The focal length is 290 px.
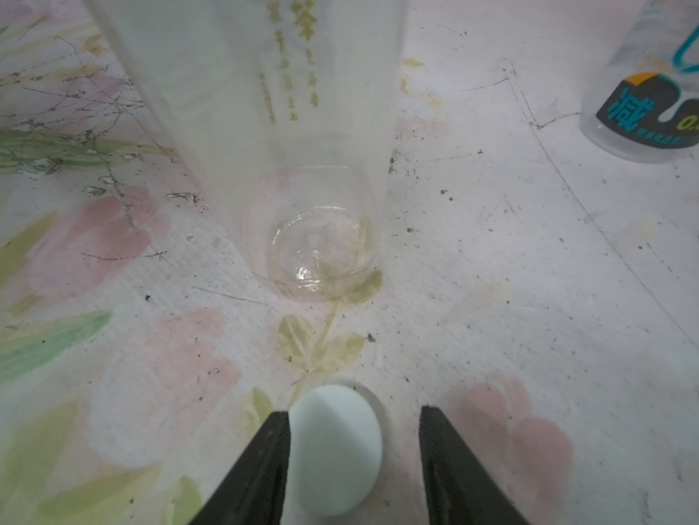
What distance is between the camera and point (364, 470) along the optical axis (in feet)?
0.365

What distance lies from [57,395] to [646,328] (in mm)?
270

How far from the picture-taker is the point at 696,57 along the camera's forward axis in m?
0.138

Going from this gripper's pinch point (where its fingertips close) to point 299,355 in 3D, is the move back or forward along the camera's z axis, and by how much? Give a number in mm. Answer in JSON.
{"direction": "forward", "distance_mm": 40}

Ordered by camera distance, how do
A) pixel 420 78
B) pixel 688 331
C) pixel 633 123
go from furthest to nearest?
pixel 420 78
pixel 633 123
pixel 688 331

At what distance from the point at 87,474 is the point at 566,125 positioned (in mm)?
318

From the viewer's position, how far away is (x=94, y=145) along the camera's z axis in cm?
20.2

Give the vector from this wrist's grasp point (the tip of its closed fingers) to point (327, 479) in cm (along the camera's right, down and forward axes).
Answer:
(-1.0, 2.5, 1.3)

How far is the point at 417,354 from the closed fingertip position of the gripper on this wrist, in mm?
50

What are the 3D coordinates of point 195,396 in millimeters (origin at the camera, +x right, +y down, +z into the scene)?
(-67, 54, 129)

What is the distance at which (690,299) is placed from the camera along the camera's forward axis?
0.145 metres

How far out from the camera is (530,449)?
0.118 m

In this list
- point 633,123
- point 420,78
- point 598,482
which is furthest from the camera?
point 420,78

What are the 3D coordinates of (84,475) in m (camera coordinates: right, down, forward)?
(-0.103, 0.078, 0.117)

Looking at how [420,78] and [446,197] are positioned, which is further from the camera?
[420,78]

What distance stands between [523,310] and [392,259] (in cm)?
6.8

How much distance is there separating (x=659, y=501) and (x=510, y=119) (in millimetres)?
204

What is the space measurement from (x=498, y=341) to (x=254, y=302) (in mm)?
119

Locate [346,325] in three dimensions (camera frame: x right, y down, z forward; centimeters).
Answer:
(-0.1, 2.8, 14.2)

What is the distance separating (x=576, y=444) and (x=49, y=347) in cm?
23.5

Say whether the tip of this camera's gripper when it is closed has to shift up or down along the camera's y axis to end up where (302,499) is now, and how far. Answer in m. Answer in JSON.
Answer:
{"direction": "down", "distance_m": 0.031}

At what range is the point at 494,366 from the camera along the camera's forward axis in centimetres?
13.2

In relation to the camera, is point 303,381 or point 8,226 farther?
point 8,226

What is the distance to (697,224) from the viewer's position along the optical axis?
16.5cm

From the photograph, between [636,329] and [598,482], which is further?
[636,329]

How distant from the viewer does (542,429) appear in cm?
12.1

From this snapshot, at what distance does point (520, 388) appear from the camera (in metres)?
0.128
